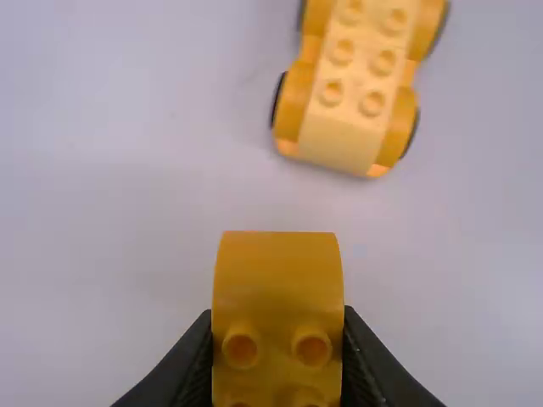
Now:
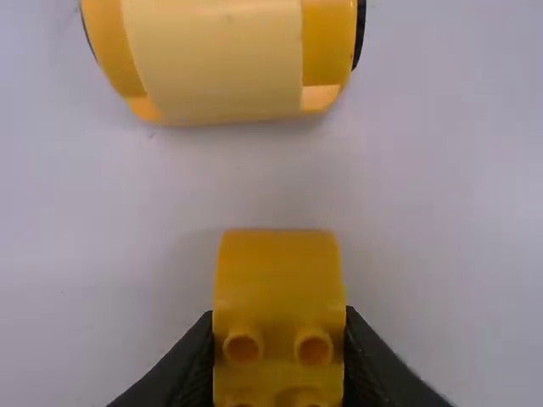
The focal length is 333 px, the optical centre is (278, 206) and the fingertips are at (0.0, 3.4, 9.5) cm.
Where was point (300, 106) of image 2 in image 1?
[367, 172]
